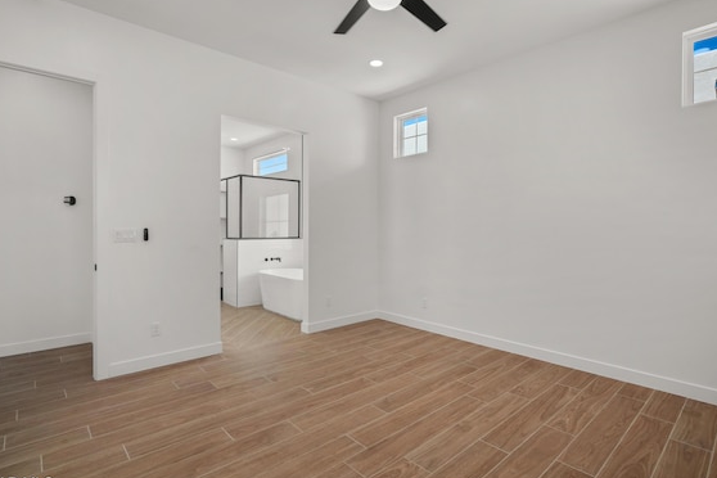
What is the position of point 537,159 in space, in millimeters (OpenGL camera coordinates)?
(1706, 751, -3481)

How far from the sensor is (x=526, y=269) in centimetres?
358

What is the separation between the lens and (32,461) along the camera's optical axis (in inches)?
79.9

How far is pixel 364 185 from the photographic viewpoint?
495 centimetres

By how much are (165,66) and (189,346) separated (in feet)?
8.29

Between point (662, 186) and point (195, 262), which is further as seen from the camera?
point (195, 262)

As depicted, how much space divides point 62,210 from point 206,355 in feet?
7.27

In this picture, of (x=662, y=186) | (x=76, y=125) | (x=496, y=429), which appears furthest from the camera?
(x=76, y=125)

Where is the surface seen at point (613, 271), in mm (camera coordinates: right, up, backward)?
(2101, -269, -2998)

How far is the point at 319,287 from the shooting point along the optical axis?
4.53 m

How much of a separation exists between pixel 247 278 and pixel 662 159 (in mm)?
5229

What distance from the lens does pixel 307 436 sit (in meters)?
2.24

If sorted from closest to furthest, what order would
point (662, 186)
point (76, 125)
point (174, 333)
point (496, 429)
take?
1. point (496, 429)
2. point (662, 186)
3. point (174, 333)
4. point (76, 125)

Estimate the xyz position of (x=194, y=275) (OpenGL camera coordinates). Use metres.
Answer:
(-1.51, -0.34, -3.57)

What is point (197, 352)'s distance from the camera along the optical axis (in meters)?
3.59

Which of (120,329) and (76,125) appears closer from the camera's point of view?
(120,329)

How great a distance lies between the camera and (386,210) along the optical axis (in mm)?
5003

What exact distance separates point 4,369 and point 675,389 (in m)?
5.43

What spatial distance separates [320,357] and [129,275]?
1798 mm

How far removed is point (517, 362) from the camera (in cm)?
340

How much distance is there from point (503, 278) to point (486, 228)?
1.79 ft

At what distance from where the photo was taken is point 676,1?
2.66 metres
